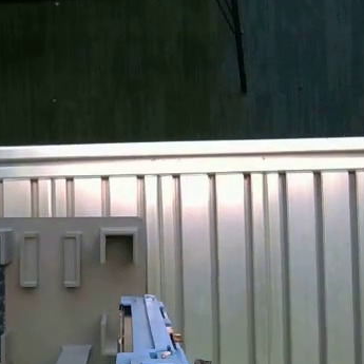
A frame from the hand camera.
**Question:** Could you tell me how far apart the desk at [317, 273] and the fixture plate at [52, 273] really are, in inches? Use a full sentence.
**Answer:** The Euclidean distance from the desk at [317, 273] to the fixture plate at [52, 273] measures 11.6 inches.

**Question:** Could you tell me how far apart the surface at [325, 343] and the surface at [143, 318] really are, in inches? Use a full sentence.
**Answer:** The Euclidean distance from the surface at [325, 343] to the surface at [143, 318] measures 13.7 inches.

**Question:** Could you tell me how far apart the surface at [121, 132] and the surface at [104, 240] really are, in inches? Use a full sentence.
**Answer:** The Euclidean distance from the surface at [121, 132] to the surface at [104, 240] measures 35.6 inches.

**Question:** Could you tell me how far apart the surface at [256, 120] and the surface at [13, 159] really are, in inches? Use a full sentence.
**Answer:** The Euclidean distance from the surface at [256, 120] to the surface at [13, 159] measures 39.6 inches.

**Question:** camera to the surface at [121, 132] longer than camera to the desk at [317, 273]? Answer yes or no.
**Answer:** yes

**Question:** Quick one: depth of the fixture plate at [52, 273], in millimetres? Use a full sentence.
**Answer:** Relative to the camera, the fixture plate at [52, 273] sits at a depth of 435 millimetres.

